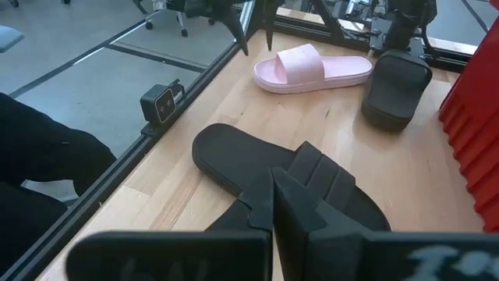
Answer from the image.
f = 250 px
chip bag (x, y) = Not visible
the black slide at (306, 162) L/R of the gripper = right
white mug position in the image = Can't see any white mug
